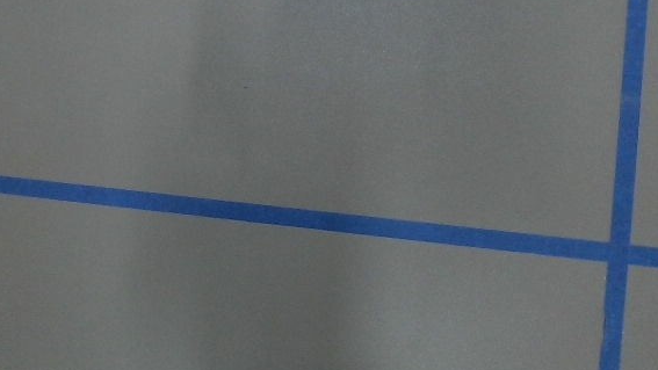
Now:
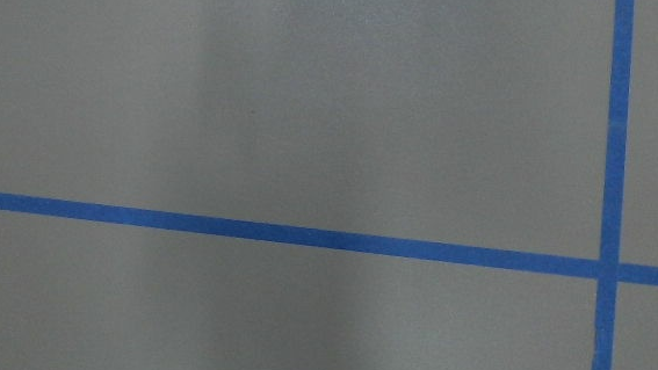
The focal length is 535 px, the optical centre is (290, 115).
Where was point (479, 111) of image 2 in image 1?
[485, 86]
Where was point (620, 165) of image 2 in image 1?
[632, 142]
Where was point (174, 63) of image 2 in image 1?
[162, 35]
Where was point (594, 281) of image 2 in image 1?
[604, 263]
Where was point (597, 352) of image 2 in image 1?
[606, 337]
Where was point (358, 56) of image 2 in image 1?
[356, 27]
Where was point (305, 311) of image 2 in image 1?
[301, 296]
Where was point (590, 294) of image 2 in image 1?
[599, 277]
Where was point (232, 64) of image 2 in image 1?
[223, 36]
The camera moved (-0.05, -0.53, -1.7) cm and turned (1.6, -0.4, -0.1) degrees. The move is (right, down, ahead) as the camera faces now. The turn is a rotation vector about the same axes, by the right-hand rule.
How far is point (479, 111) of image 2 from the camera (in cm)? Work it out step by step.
Match in image 1: (485, 86)
Lens distortion: small
Corrected for the turn = (485, 86) rotated by (-1.6, 0.4, 0.1) degrees = (489, 101)
Parallax in x = 489 - 479 = 10 px
Pixels from centre = 489 - 290 = 199 px
Depth = (focal length × move right - pixels from centre × move ahead) / parallax = (535 × (-0.05) - 199 × (-1.7)) / 10 = (-26.75 - (-338.3)) / 10 = 311.55 / 10 = 31.2 cm
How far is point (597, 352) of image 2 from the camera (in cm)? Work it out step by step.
Match in image 1: (606, 337)
Lens distortion: small
Corrected for the turn = (606, 337) rotated by (-1.6, 0.4, 0.1) degrees = (615, 356)
Parallax in x = 615 - 597 = 18 px
Pixels from centre = 615 - 290 = 325 px
Depth = (focal length × move right - pixels from centre × move ahead) / parallax = (535 × (-0.05) - 325 × (-1.7)) / 18 = (-26.75 - (-552.5)) / 18 = 525.75 / 18 = 29.2 cm
